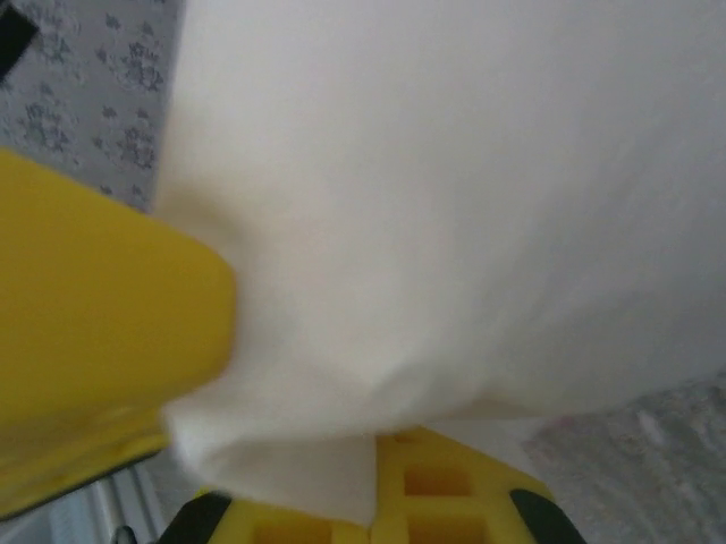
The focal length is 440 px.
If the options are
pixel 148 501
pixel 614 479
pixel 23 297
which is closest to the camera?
pixel 23 297

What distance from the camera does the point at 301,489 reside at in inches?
2.30

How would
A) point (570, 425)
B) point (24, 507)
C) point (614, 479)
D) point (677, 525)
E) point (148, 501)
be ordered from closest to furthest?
point (24, 507)
point (677, 525)
point (614, 479)
point (570, 425)
point (148, 501)

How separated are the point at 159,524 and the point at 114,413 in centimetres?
59.3

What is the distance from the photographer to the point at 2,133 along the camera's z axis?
42.1cm

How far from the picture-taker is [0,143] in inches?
16.68

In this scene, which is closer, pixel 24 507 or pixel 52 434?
pixel 52 434

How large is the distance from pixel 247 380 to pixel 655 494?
0.466 metres

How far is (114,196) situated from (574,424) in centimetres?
55.8

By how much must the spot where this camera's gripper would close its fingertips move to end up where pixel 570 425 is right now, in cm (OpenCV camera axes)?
(20.5, 11.9, 34.9)

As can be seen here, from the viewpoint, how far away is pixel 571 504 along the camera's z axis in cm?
40.1

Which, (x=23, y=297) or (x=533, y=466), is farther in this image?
(x=533, y=466)

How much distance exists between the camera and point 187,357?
46mm

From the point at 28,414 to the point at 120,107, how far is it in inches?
20.74

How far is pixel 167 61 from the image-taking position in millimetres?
478

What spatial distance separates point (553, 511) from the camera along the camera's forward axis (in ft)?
0.188

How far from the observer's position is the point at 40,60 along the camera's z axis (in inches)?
16.27

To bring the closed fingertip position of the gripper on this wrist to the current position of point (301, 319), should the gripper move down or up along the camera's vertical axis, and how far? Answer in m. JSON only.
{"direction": "up", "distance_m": 0.030}

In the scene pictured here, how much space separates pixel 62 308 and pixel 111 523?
64.9cm

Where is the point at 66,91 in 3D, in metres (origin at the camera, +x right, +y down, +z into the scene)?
(-0.297, -0.181, 0.436)

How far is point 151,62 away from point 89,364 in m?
0.528

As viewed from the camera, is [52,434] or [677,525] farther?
[677,525]

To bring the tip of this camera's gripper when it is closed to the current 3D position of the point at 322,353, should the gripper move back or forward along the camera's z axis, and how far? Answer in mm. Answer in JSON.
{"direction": "back", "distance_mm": 44}

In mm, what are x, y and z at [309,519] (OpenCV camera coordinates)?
(-7, 33, 58)

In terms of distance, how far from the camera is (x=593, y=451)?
421 millimetres

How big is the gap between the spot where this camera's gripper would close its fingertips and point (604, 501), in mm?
406

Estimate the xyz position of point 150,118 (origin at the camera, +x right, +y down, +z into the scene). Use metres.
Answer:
(-0.240, -0.173, 0.492)
